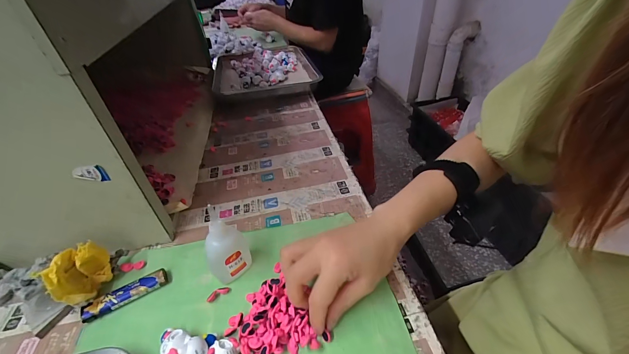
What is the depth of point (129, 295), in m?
0.292
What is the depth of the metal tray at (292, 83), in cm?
74.3
